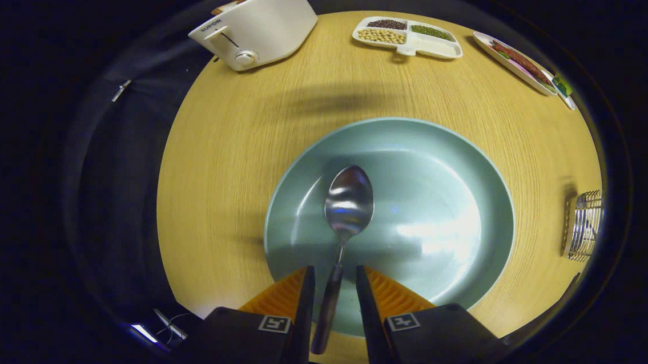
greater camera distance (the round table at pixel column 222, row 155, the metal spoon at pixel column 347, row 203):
The round table.
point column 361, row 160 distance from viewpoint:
157 millimetres.
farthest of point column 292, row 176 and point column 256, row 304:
Point column 292, row 176.
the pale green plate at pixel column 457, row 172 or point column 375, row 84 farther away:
Point column 375, row 84.
